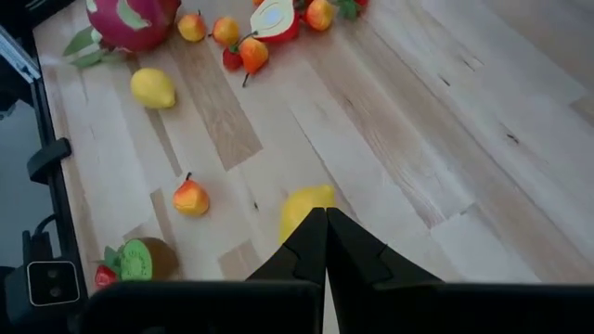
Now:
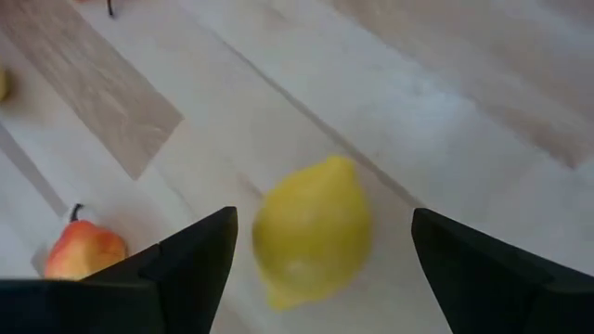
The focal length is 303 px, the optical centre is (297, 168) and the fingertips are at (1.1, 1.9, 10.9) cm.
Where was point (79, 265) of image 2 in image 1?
[191, 201]
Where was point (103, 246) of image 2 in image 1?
[202, 197]
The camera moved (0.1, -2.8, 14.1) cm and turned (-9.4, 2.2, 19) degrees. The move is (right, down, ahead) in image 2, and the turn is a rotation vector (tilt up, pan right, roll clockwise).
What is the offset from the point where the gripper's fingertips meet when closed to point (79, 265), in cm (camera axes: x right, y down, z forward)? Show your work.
Match in image 1: (191, 201)
Lens distortion: small
Without the rotation = (191, 201) rotated by (9.4, -2.2, -19) degrees = (188, 187)
Shift in x = 188 - 79 = 109 px
Pixels from centre = 188 - 297 = -109 px
Depth = (focal length * move right - pixels from centre * move ahead) / shift = (303 * 0.1 - (-109) * 14.1) / 109 = (30.3 - (-1536.9)) / 109 = 1567.2 / 109 = 14.4 cm
Right of the camera ≈ -10.5 cm
Down from the camera ≈ 4.7 cm
Offset = (right, down, depth) - fingertips = (-10.5, 4.7, 14.4) - (1.1, 1.9, 10.9) = (-11.6, 2.8, 3.5) cm
Would closing now pinch that exact spot? no
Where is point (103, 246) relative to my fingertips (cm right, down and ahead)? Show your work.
Match in image 1: (202, 197)
Lens distortion: small
Without the rotation = (202, 197) rotated by (9.4, -2.2, -19) degrees = (197, 179)
Shift in x = 197 - 103 = 94 px
Pixels from centre = 197 - 297 = -100 px
Depth = (focal length * move right - pixels from centre * move ahead) / shift = (303 * 0.1 - (-100) * 14.1) / 94 = (30.3 - (-1410)) / 94 = 1440.3 / 94 = 15.3 cm
Right of the camera = (x - centre x) * depth / focal length = (103 - 297) * 15.3 / 303 = -9.8 cm
Down from the camera = (y - centre y) * depth / focal length = (246 - 168) * 15.3 / 303 = 3.9 cm
Offset = (right, down, depth) - fingertips = (-9.8, 3.9, 15.3) - (1.1, 1.9, 10.9) = (-10.9, 2.0, 4.4) cm
Would closing now pinch that exact spot? no
